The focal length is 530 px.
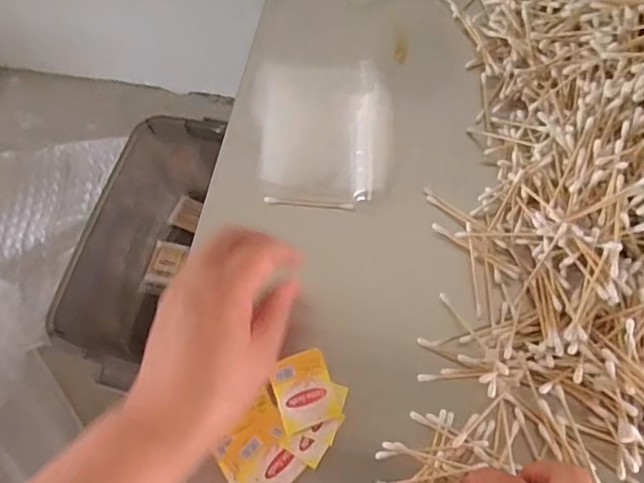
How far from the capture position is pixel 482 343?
0.37m

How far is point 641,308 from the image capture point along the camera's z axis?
0.34 metres

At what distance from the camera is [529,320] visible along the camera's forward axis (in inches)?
14.39

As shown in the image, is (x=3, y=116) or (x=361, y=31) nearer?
(x=361, y=31)

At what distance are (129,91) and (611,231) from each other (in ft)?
3.03

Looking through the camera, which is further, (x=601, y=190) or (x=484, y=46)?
(x=484, y=46)

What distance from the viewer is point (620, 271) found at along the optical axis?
0.34 metres

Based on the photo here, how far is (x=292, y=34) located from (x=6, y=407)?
64.7 centimetres

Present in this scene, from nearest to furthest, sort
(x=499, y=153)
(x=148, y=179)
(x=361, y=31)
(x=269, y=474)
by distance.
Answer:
(x=269, y=474) < (x=499, y=153) < (x=361, y=31) < (x=148, y=179)

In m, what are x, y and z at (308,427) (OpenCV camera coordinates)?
(-0.009, 0.125, 0.354)

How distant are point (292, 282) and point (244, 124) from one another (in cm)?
17.8

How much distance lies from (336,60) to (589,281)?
0.940 feet

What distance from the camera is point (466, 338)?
1.205 feet

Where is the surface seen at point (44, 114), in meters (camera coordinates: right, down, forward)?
(-0.545, -0.249, 1.037)

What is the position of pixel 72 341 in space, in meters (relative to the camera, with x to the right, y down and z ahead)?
(-0.328, 0.132, 0.696)

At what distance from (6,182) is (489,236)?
3.001 feet

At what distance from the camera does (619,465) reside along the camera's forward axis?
32.8 cm

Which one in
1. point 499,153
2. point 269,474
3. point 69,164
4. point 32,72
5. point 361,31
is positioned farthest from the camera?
point 32,72

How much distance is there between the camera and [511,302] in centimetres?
37.7

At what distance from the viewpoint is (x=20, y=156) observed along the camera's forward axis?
100.3 cm

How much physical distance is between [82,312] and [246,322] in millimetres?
503

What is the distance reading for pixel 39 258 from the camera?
0.89 meters

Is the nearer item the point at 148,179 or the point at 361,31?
the point at 361,31
